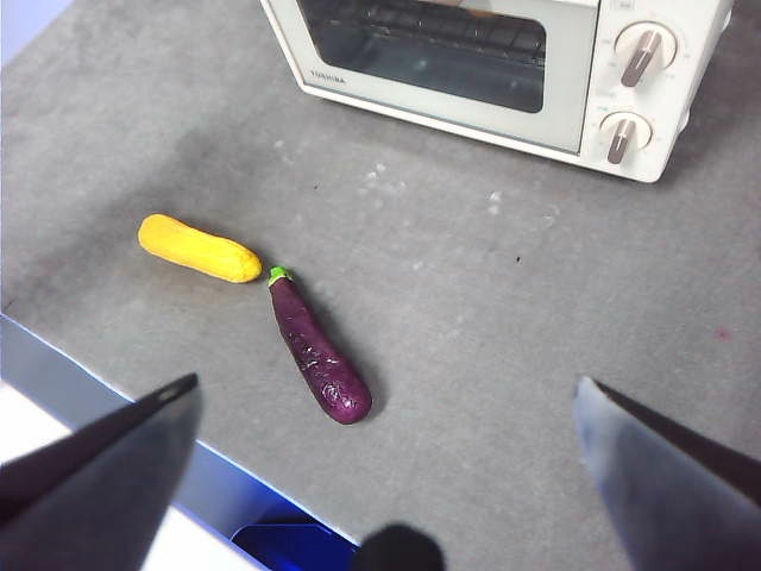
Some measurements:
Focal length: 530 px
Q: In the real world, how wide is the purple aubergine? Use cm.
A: Approximately 3.1 centimetres.
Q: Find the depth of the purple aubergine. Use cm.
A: Approximately 39.6 centimetres.
